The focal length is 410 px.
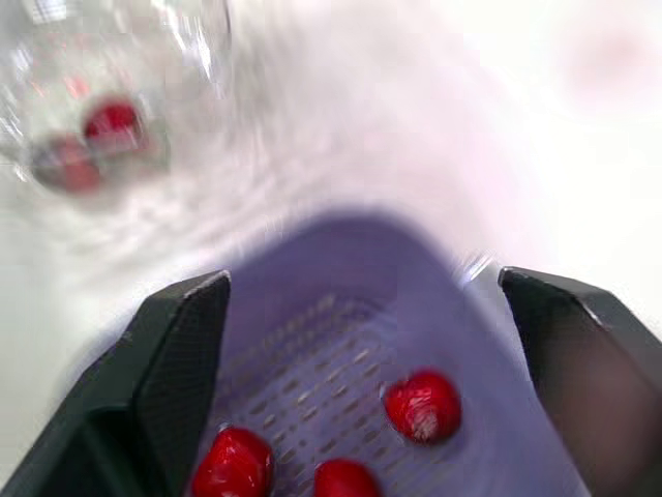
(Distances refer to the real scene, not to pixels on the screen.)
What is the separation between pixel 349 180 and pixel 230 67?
4.07 inches

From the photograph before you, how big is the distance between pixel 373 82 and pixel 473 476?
0.226m

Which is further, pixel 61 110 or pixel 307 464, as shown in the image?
pixel 61 110

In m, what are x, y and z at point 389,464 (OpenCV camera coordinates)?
(0.025, 0.096, 0.181)

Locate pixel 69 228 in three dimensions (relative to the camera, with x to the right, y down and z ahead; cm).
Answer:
(-14.0, -1.2, 21.2)

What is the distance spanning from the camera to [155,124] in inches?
9.21

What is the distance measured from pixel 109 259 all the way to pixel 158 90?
10.6 cm

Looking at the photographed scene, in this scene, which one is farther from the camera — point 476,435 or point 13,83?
point 13,83

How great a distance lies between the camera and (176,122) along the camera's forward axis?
0.236 m

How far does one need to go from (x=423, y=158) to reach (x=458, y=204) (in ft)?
0.115

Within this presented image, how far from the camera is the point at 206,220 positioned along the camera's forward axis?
220 mm

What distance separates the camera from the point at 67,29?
0.242m

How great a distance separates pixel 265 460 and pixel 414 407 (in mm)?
68

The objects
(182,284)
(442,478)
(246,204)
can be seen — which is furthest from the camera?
(246,204)

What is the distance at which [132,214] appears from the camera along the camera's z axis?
21.7 cm

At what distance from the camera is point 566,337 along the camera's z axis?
7.3 centimetres

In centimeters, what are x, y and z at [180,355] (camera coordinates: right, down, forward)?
(-2.6, 1.8, 6.8)

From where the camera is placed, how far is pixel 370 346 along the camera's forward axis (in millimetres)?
200

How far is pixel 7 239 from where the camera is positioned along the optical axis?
20.8 cm

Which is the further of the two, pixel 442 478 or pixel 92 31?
pixel 92 31

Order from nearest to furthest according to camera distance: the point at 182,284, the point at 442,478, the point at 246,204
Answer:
the point at 182,284, the point at 442,478, the point at 246,204

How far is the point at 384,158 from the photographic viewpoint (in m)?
0.241

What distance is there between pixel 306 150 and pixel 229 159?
1.78 inches
